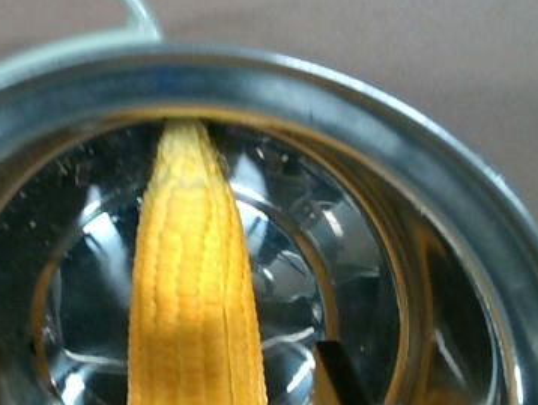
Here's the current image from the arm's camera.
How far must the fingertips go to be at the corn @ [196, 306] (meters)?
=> About 0.019 meters
